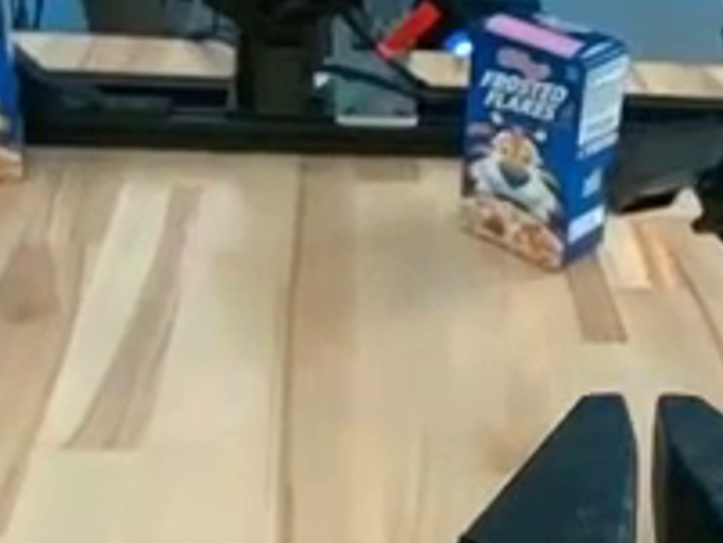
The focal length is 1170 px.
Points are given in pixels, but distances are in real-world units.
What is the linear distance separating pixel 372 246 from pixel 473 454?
0.18 m

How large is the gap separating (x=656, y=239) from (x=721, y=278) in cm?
5.0

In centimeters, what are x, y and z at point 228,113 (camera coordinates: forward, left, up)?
(74.0, 7.7, 9.7)

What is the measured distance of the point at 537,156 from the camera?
606 millimetres

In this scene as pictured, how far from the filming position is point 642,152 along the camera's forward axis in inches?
15.65

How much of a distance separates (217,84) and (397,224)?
178mm

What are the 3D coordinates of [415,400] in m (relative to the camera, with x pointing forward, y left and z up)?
(0.528, -0.026, -0.057)

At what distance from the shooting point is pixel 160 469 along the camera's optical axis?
485 mm

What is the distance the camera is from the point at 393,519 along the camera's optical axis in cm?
46.1

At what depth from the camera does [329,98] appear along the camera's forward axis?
752mm

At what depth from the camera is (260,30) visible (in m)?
0.71

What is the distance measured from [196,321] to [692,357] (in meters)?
0.24

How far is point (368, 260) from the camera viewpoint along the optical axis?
0.63m

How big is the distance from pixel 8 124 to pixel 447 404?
0.30 metres

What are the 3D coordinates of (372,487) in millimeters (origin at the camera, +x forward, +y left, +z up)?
(478, -6, -86)

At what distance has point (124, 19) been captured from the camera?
1908mm

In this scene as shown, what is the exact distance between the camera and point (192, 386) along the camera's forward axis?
0.53 m
